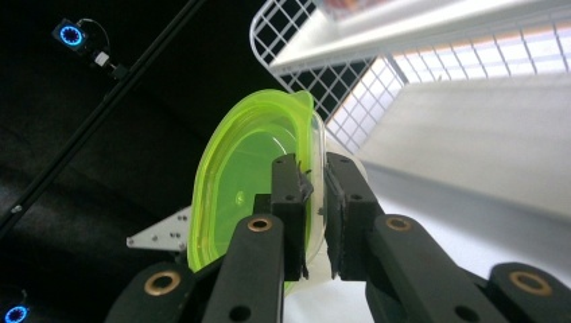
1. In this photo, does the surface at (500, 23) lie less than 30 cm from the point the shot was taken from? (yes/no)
yes
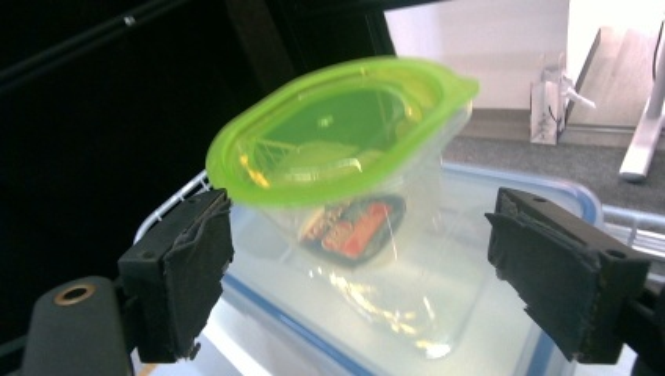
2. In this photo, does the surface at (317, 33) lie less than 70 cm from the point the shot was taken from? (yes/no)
no
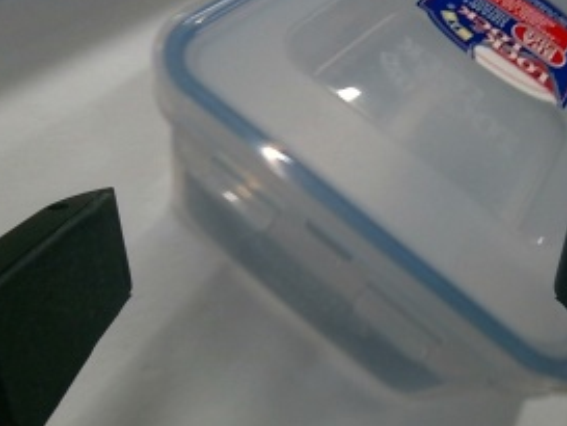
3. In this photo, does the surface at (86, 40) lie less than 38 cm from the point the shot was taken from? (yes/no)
yes
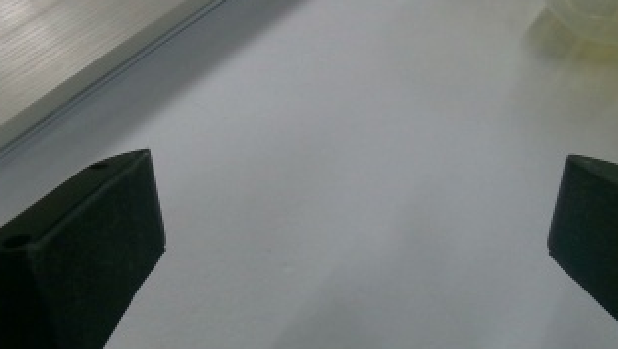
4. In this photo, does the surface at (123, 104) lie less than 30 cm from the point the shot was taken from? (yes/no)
yes
